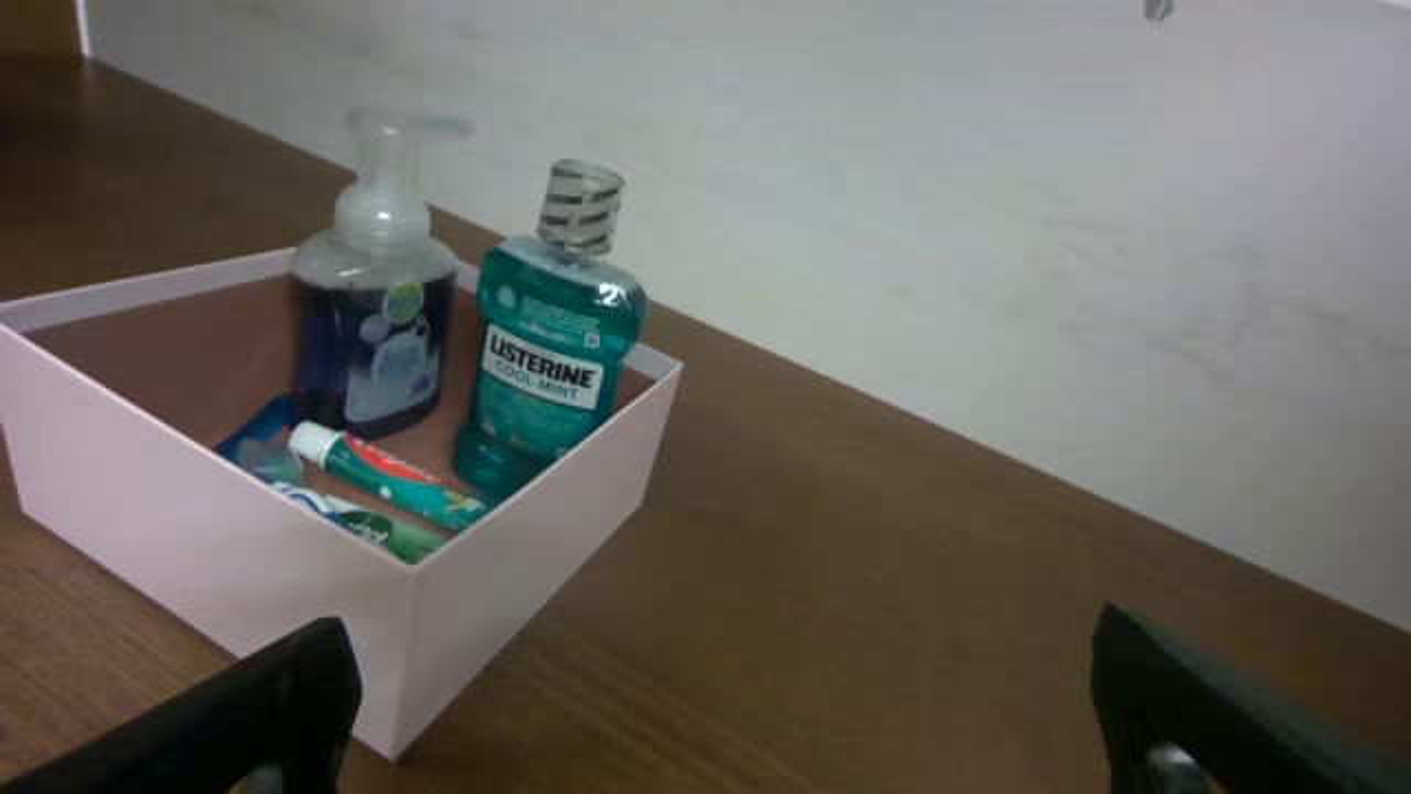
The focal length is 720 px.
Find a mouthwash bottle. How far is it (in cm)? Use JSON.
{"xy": [561, 301], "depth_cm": 31.0}
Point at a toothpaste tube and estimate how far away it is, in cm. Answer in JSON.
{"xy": [340, 453], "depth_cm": 34.4}
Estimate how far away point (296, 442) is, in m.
0.347
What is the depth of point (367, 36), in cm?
69.7
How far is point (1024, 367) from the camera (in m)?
0.576
